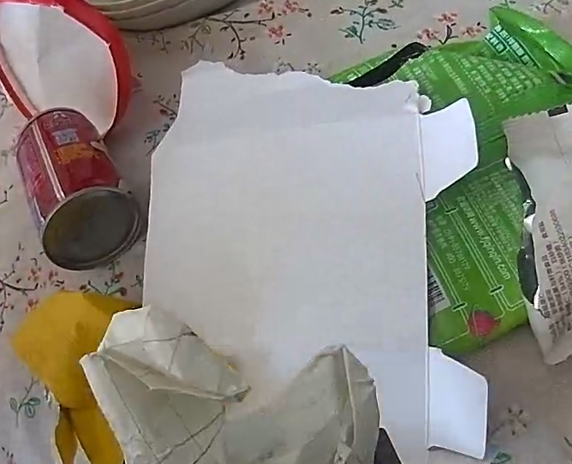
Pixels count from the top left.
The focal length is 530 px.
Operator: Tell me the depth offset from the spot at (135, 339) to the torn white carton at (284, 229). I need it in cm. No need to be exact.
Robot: 10 cm
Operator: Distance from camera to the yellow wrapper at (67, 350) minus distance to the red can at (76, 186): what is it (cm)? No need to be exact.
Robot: -4 cm
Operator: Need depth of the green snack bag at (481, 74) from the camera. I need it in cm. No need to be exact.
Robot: 22 cm
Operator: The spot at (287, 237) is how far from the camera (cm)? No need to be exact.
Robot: 21 cm
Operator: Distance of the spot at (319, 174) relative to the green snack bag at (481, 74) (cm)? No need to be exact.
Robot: 9 cm
